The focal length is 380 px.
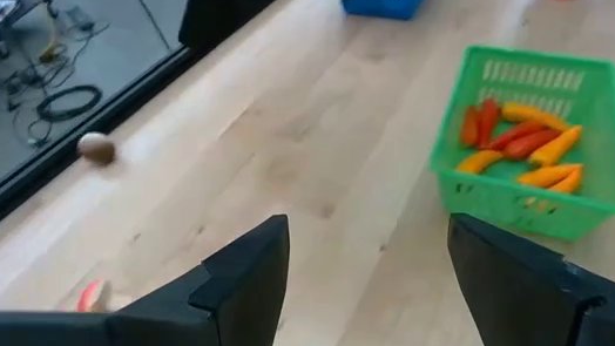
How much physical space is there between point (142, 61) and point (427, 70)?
221.8 centimetres

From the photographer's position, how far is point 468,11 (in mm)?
463

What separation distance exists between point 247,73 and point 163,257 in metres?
0.233

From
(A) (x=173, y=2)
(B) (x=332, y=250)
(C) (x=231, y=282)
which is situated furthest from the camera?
(A) (x=173, y=2)

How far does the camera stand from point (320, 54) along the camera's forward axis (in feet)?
1.443

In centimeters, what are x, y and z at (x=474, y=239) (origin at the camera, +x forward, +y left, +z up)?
(8.6, -3.9, -1.6)

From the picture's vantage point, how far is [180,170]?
0.344 m

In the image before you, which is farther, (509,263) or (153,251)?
(153,251)

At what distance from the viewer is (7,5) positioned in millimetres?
2656

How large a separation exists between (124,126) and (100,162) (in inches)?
2.00

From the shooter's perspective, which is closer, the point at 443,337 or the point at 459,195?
the point at 443,337

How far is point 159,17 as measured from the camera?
2618mm

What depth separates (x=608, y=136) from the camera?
0.233 meters

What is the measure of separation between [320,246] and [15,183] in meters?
0.272

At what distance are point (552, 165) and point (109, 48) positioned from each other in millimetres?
2680

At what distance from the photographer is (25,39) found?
2649 millimetres

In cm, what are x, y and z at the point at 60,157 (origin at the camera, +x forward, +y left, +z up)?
(36.5, 22.9, 1.4)

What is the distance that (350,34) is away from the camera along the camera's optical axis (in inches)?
18.18

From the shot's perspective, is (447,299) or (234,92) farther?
(234,92)

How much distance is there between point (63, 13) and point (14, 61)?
2.001 feet

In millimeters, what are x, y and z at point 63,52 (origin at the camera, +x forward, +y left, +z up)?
(2462, 1524, 759)

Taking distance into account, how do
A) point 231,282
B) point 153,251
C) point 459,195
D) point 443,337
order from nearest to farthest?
1. point 231,282
2. point 443,337
3. point 459,195
4. point 153,251

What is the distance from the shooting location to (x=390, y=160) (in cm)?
31.7
